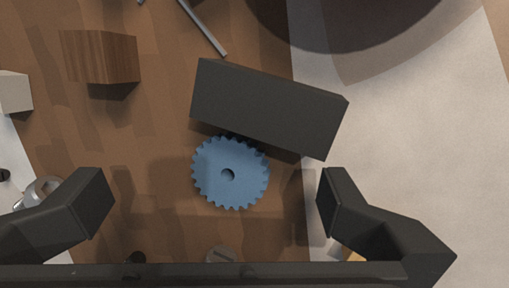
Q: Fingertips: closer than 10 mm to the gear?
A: No
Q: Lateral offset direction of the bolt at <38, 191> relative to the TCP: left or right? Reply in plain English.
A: The answer is left.
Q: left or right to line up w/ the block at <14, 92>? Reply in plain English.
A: Confirmed: left.
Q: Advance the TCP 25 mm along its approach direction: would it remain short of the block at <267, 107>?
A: No
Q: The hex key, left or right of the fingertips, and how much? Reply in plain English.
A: Looks like 8 mm to the left.
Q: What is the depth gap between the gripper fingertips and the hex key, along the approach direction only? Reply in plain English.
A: About 54 mm.
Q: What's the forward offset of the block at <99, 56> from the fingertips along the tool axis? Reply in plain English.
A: 39 mm.
